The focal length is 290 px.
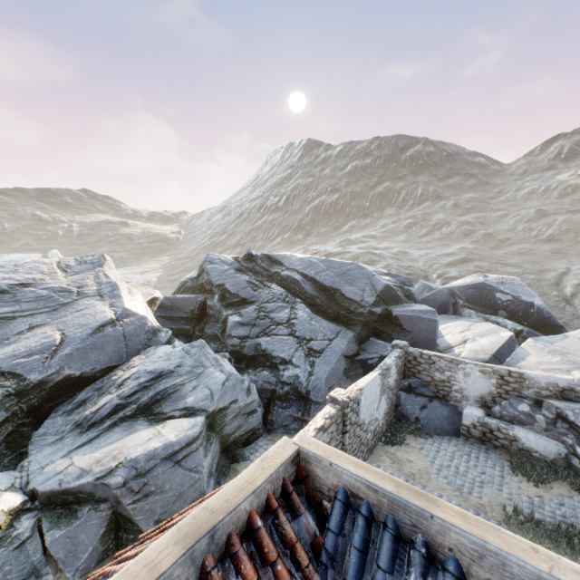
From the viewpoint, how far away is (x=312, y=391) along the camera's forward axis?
12.2m

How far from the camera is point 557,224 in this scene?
49.3 metres

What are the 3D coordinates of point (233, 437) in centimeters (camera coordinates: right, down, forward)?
(-208, 540, 1064)

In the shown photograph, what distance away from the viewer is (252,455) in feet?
35.6

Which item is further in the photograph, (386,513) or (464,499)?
(464,499)

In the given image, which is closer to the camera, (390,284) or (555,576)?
(555,576)

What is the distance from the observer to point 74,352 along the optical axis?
10.8 m

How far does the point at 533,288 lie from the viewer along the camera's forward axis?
33.1 metres

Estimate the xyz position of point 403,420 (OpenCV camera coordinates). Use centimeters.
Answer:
(500, 576, 1276)

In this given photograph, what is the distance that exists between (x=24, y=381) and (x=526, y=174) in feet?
341

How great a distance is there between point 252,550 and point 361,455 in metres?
9.60

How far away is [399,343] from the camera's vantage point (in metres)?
13.6

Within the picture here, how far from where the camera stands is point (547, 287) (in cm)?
3288

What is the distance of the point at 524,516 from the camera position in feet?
27.4

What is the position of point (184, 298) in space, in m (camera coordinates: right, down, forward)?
(-6.33, 0.52, 17.39)

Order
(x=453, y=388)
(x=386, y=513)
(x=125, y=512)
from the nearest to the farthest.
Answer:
(x=386, y=513) → (x=125, y=512) → (x=453, y=388)

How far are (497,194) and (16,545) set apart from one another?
299 feet

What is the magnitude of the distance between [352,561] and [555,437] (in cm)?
1266

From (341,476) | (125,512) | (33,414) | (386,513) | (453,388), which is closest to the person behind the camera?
(386,513)

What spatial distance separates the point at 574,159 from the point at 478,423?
98.4m

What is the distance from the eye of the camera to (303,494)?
7.70 ft

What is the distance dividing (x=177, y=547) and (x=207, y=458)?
815 centimetres

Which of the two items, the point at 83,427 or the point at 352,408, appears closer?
the point at 352,408
